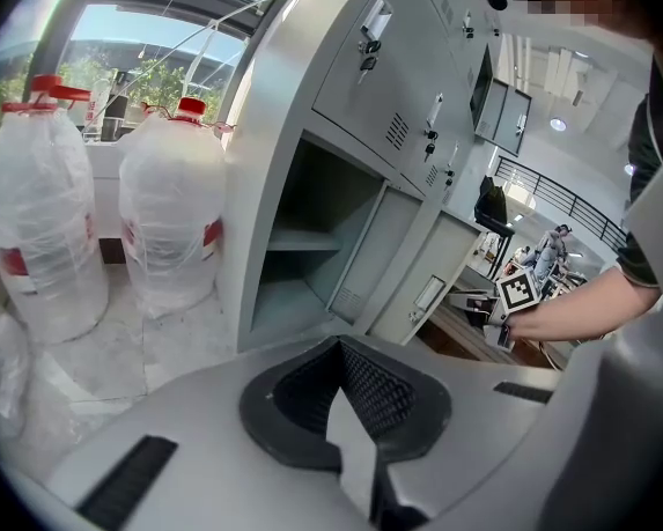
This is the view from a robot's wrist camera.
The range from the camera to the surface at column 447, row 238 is three hundred fifty-three millimetres.
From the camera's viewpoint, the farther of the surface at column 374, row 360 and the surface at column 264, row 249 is the surface at column 264, row 249.
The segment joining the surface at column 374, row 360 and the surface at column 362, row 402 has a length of thirty-one millimetres.
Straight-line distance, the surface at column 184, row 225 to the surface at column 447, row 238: five hundred seventy-nine millimetres.
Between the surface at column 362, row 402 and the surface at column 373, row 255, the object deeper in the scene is the surface at column 373, row 255.
